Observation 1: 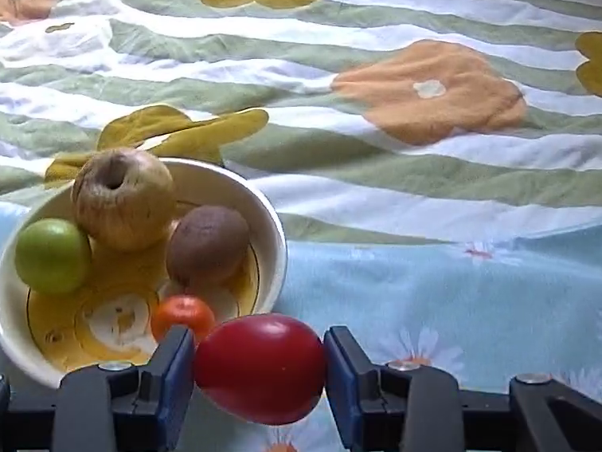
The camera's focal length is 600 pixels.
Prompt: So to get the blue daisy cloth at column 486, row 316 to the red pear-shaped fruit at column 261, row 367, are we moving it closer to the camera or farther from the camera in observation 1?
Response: Closer.

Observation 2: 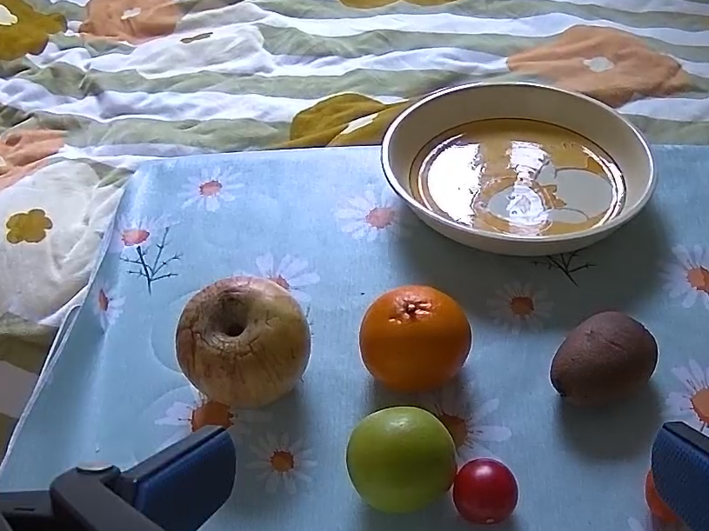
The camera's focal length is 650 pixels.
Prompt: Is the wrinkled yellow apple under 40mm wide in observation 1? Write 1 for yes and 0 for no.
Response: 0

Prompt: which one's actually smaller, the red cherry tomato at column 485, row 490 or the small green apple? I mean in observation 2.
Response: The red cherry tomato.

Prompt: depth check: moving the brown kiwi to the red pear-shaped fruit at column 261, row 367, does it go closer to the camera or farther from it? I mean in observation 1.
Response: Closer.

